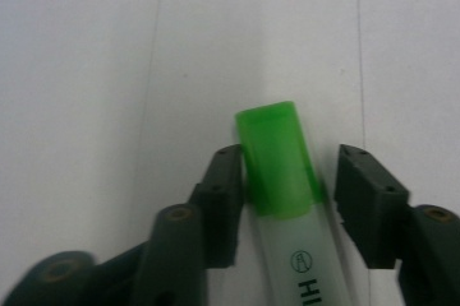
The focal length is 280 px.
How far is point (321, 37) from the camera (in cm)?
12.2
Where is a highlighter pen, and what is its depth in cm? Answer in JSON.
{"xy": [298, 246], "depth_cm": 9.0}
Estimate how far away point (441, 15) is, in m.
0.125
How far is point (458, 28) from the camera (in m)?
0.123
